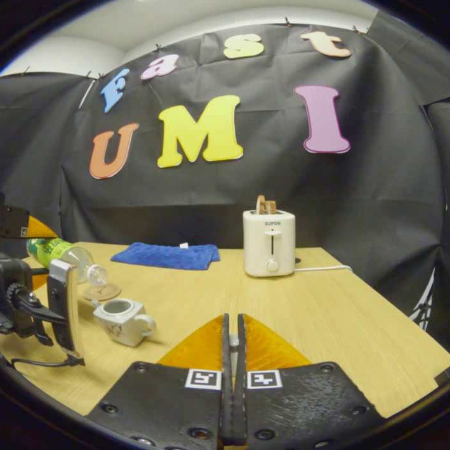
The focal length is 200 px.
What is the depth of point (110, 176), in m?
0.809
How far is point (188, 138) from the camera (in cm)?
71.2
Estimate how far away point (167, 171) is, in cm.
74.8
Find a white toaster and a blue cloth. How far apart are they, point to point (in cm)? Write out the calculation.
White toaster: pixel (270, 230), depth ~ 45.3 cm
Blue cloth: pixel (191, 258), depth ~ 60.9 cm
Difference across the image ~ 24.0 cm
Depth difference = 60.9 - 45.3 = 15.6 cm
Total distance = sqrt(difference across the image**2 + depth difference**2) = sqrt(24.0**2 + 15.6**2) = 28.6 cm
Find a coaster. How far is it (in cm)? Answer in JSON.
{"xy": [106, 292], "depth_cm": 35.0}
